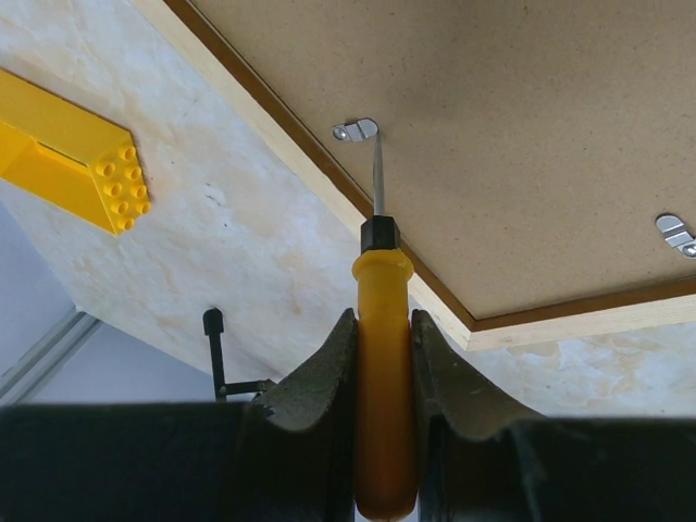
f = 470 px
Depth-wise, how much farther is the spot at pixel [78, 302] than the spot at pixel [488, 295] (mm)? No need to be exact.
365
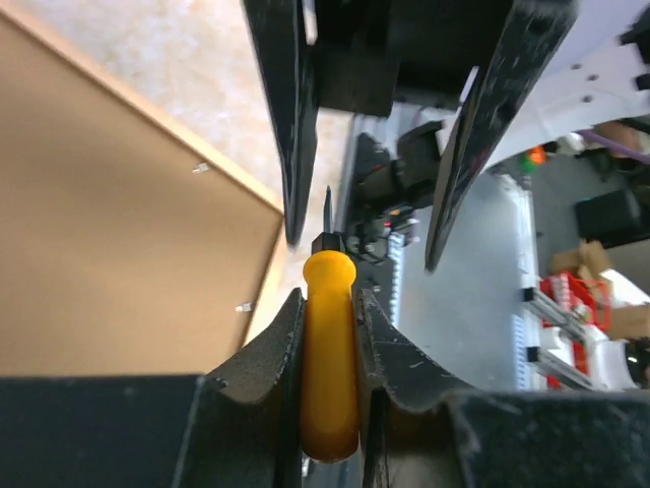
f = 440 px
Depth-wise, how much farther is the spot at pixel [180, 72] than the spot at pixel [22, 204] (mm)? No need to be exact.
134
